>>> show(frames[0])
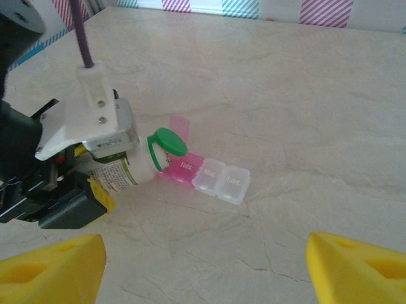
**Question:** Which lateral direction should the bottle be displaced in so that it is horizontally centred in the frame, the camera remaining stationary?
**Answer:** right

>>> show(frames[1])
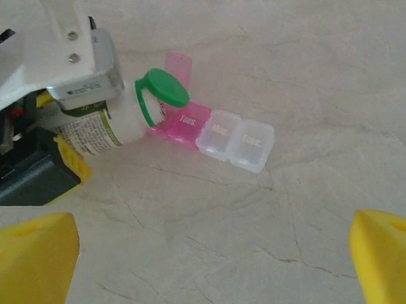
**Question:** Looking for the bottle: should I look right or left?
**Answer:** left

